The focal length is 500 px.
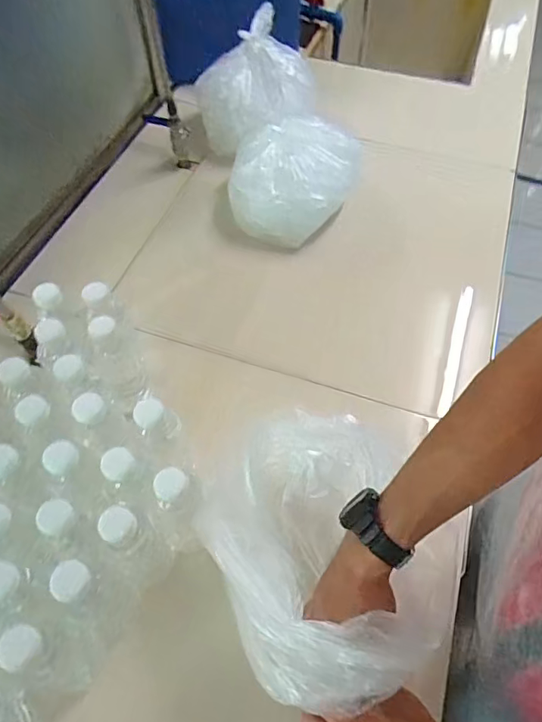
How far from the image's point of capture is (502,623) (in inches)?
18.11

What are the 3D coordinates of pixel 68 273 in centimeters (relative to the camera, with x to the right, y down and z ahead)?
(-35.9, -15.5, 89.3)

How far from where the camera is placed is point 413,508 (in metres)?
0.42

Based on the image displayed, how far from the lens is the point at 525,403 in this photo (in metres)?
0.38

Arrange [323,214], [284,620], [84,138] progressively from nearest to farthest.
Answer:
[284,620] → [323,214] → [84,138]

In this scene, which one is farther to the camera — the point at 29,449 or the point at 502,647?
the point at 29,449

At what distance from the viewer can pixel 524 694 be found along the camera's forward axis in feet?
1.40

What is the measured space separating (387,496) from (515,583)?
0.14 metres

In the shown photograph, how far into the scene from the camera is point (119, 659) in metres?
0.55

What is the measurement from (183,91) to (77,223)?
46.6 centimetres

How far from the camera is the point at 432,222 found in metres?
1.09

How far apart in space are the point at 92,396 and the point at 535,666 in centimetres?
47.3

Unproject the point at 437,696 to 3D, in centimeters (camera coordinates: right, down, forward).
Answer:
(15.8, 31.8, 47.7)

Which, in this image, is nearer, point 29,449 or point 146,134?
point 29,449

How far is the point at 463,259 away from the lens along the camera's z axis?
3.705 ft

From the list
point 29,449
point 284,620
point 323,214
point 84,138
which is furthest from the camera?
point 84,138

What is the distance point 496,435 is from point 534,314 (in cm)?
164.3

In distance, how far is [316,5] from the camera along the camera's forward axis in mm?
1329

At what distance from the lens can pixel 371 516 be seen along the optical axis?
0.44 m

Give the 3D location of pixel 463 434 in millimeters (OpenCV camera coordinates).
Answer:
(156, 59, 408)

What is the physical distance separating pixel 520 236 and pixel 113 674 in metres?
2.08

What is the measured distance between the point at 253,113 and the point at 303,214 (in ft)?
0.75

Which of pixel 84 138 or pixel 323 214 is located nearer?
pixel 323 214
